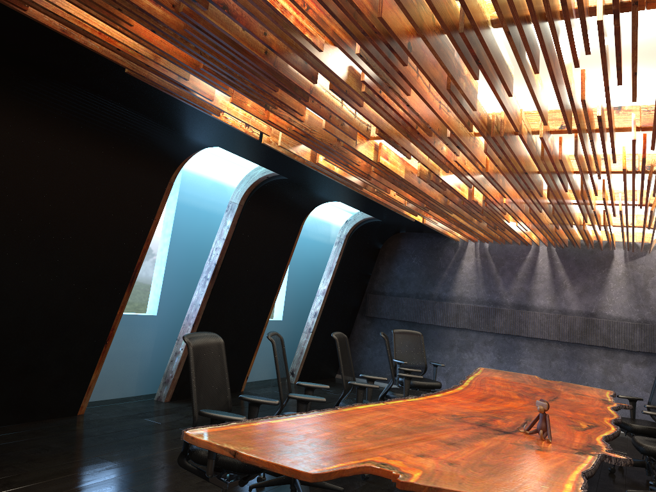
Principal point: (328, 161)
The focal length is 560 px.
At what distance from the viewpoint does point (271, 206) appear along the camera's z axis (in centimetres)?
816

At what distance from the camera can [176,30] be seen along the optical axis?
3162mm

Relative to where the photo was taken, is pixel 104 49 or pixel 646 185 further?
pixel 646 185

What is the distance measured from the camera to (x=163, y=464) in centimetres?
485

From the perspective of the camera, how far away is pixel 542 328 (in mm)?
9965

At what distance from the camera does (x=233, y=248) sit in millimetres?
7703

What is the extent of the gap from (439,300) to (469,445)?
25.8 ft

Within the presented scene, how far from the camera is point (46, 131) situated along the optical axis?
5.05 metres

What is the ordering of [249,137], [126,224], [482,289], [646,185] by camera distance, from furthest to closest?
[482,289]
[646,185]
[126,224]
[249,137]

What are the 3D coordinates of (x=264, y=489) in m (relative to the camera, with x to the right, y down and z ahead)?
(-0.51, 2.65, 4.54)

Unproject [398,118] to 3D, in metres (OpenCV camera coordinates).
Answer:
(0.53, -0.33, 4.28)

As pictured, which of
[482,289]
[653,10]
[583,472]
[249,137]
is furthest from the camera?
[482,289]

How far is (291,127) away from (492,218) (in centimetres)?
433

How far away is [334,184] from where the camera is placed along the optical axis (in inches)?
295

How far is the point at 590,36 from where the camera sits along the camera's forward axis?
2.87 metres

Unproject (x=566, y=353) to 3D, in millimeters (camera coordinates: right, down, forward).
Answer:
(4126, 3313, 9714)

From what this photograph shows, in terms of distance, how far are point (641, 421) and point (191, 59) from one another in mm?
6539

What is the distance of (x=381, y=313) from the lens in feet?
37.4

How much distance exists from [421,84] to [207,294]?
499cm

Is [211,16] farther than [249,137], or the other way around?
[249,137]

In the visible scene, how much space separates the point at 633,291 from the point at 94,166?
871 centimetres

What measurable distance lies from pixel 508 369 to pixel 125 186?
7610 millimetres

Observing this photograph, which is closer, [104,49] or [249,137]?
[104,49]
